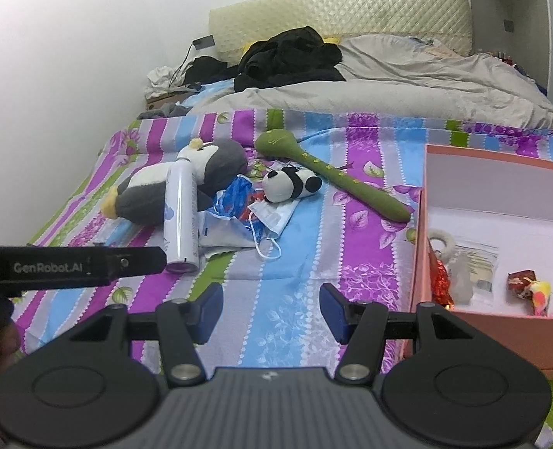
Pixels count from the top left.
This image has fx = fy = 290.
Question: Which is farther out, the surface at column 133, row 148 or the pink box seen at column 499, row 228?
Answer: The surface at column 133, row 148, it's more distant.

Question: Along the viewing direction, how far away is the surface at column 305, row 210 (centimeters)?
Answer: Maybe 50.9 cm.

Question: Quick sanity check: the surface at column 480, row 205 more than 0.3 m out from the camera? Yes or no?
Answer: Yes.

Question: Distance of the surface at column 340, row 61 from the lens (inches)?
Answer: It's roughly 39.4 in from the lens.

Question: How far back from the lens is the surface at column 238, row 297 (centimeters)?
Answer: Roughly 39.0 cm from the viewpoint.

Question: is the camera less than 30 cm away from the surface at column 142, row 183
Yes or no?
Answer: No.

